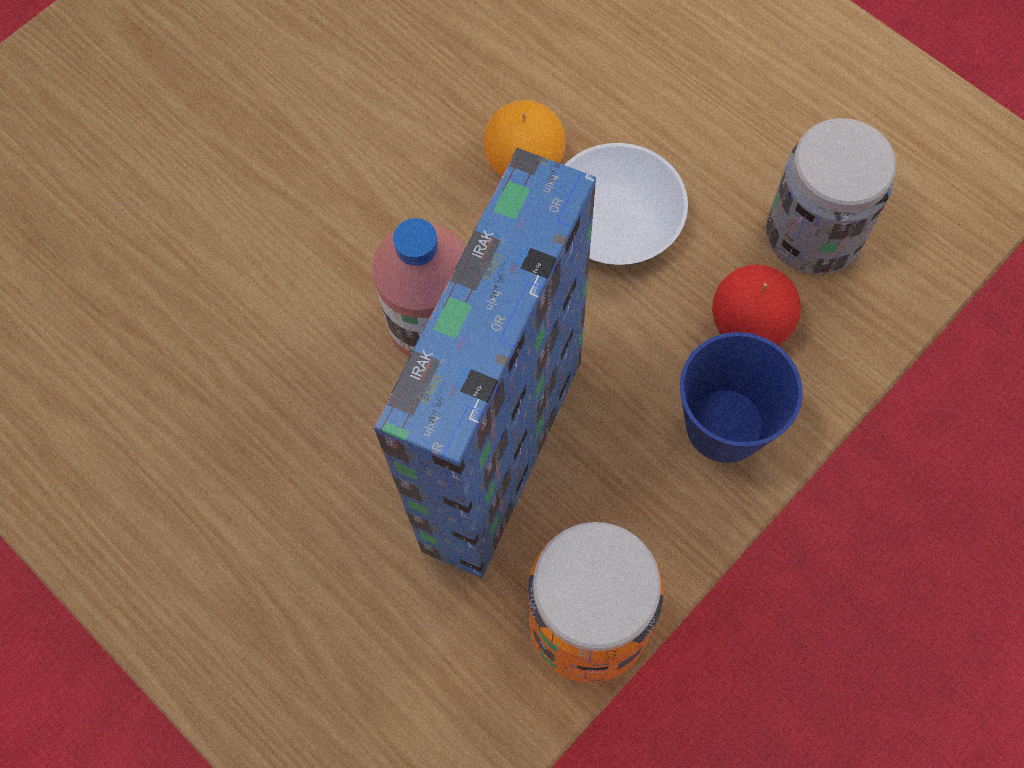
> What's the depth to the bottle at (413, 276)?
Close to 0.849 m.
> Could you estimate how far the bowl at (632, 202) is from the camera?
It's roughly 0.996 m from the lens.
> closest to cam between the jar at (593, 601) and the surface at (642, 154)?
That would be the jar at (593, 601).
> Find the depth of the box at (492, 363).
Estimated at 0.650 m.
> Depth to the surface at (981, 652), please.
Looks like 1.719 m.
> Identify whichever of the surface at (199, 355) and the surface at (973, 491) lies farther from the camera.
The farther one is the surface at (973, 491).
> camera distance: the surface at (85, 16) less than the surface at (857, 446)?
Yes.
> What's the distance from my viewpoint to the surface at (783, 130)?
Maybe 1.023 m.
